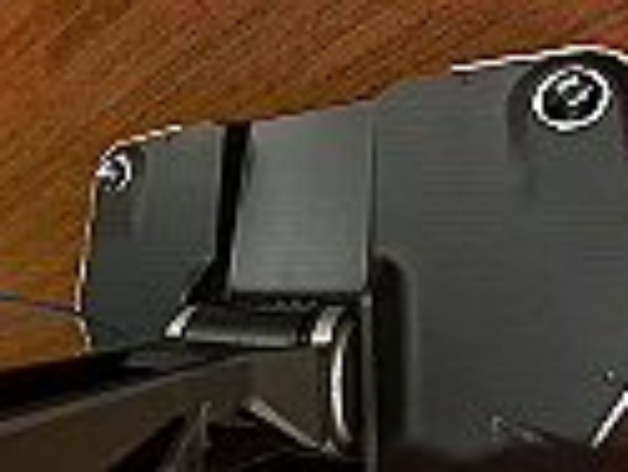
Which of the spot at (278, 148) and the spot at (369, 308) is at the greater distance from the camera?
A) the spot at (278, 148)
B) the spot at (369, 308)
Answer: A
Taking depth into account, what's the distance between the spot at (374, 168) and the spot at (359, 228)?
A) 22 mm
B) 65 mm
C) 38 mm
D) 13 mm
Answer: B
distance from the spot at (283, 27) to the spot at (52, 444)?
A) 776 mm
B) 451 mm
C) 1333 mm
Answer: A
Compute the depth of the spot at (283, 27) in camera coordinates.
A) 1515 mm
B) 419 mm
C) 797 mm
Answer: C
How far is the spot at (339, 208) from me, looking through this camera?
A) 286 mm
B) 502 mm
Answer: B
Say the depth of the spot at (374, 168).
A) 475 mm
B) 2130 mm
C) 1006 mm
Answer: A
